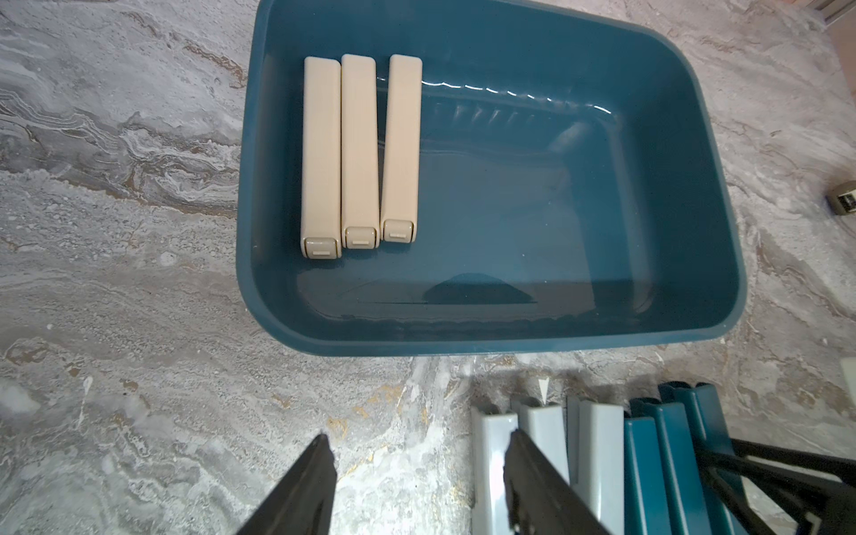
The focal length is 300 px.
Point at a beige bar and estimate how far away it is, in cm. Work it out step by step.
Location: (322, 76)
Endpoints: (320, 58), (320, 259)
Size in the image = 259 - 58 = 201 px
Physical size ~ 14.1 cm
Depth = focal length * physical size / size in the image = 300 * 14.1 / 201 = 21.0 cm
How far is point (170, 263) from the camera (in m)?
0.213
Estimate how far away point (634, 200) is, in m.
0.286
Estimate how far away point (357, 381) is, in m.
0.222
